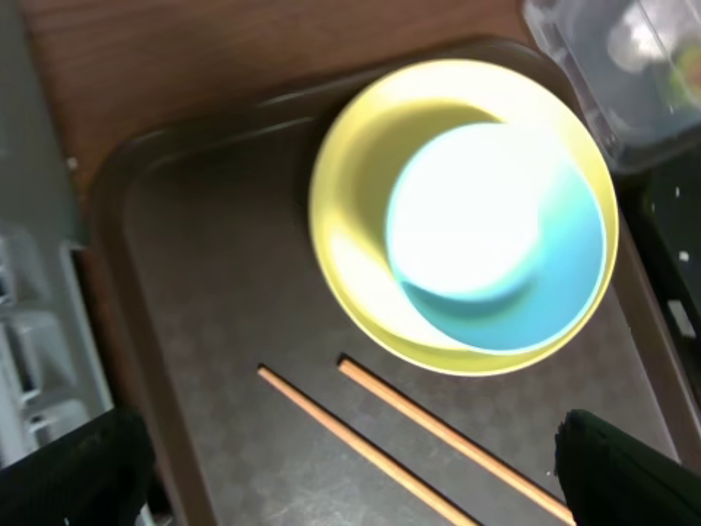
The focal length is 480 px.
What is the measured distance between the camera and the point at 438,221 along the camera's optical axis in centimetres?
28.9

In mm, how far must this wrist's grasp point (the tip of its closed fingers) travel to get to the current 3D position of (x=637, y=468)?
50

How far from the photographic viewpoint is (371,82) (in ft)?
0.972

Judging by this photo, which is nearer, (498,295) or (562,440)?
(562,440)

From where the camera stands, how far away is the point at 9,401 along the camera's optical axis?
0.534ft

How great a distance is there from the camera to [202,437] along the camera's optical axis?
259mm

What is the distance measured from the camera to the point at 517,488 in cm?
27.6

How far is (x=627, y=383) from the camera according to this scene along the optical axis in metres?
0.293

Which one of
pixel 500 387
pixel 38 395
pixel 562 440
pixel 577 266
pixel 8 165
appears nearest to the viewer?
pixel 562 440

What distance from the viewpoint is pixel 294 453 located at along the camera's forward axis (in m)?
0.264

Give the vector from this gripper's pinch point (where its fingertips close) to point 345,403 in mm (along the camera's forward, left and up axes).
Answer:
(175, 3, -46)

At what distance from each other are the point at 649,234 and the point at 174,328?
0.281 m

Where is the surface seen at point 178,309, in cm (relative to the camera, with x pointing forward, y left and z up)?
(26.6, 9.6, -2.6)

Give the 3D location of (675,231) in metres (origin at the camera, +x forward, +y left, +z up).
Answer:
(0.311, -0.216, 0.021)

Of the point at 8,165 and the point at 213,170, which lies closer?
the point at 8,165

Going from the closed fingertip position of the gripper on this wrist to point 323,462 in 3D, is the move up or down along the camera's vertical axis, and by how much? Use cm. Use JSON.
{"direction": "down", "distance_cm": 7.8}

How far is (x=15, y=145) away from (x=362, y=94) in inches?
7.00

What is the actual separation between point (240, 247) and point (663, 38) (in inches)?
10.48

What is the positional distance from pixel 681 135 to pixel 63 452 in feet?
1.221

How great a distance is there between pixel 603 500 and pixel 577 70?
0.306m

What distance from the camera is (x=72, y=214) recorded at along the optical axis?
0.841 ft

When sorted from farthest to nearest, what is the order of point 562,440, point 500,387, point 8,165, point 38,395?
point 500,387 > point 8,165 > point 38,395 > point 562,440

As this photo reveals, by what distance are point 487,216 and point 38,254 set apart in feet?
0.787

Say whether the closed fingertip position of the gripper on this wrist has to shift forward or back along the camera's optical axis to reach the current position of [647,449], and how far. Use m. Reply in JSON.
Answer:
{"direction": "back", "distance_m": 0.021}

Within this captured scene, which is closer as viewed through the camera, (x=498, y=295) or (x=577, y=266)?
(x=577, y=266)

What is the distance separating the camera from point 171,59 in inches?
11.27

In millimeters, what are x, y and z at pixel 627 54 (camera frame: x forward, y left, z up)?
(301, -178, 134)
